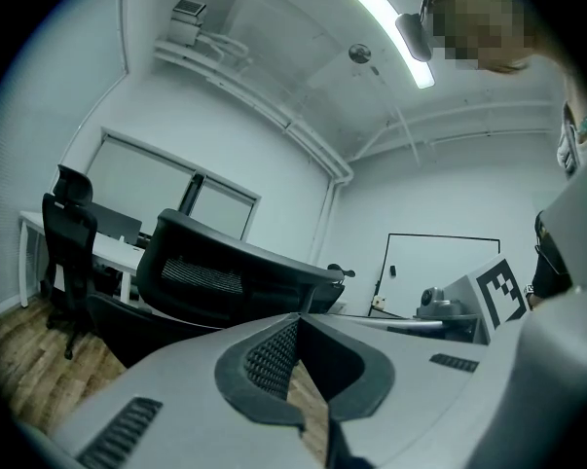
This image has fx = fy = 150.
quick check: the spot at pixel x=334, y=238 or the spot at pixel x=191, y=128 closer to cam?
A. the spot at pixel x=191, y=128
B. the spot at pixel x=334, y=238
=> A. the spot at pixel x=191, y=128
quick check: the spot at pixel x=179, y=191 or the spot at pixel x=369, y=147 closer to cam?
A. the spot at pixel x=369, y=147
B. the spot at pixel x=179, y=191
=> B. the spot at pixel x=179, y=191
what is distance of the spot at pixel x=302, y=152 to the camera
A. 2.19 metres
B. 1.06 metres
C. 9.38 metres
D. 4.53 metres
=> A. 2.19 metres
